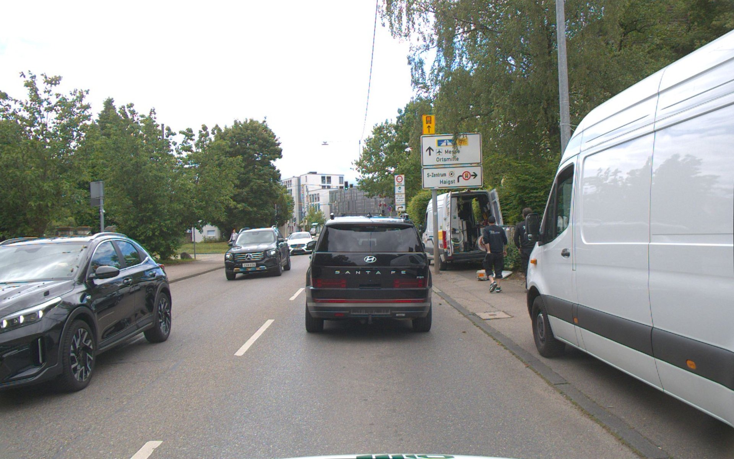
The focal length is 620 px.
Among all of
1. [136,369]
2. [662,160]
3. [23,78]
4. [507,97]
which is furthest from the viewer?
[23,78]

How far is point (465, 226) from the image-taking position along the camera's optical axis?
70.7 ft

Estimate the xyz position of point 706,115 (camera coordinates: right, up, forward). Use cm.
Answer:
(209, 66, 386)

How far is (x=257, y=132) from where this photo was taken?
5686 cm

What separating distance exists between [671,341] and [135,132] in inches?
1094

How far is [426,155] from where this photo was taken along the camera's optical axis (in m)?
20.7

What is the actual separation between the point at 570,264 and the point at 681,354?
2.18 m

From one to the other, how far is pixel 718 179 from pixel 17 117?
19.8m

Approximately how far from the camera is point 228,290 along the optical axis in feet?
53.9

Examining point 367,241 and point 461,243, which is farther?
point 461,243

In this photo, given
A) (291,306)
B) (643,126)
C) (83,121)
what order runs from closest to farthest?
(643,126) → (291,306) → (83,121)

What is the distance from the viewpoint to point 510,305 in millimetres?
11794

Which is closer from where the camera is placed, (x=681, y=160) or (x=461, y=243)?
(x=681, y=160)

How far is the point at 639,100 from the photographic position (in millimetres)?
4859

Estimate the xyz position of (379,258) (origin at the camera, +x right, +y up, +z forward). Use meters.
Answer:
(0.08, -0.42, 8.24)

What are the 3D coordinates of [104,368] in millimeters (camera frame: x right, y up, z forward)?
(-2827, -1429, 6497)

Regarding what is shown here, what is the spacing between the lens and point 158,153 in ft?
101

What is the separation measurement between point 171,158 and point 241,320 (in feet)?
79.1

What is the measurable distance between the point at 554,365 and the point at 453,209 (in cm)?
1427

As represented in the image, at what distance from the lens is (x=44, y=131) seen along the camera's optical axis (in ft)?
63.9

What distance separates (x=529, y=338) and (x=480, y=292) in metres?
5.94

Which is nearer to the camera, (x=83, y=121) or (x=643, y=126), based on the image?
(x=643, y=126)

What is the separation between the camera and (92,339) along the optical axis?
247 inches
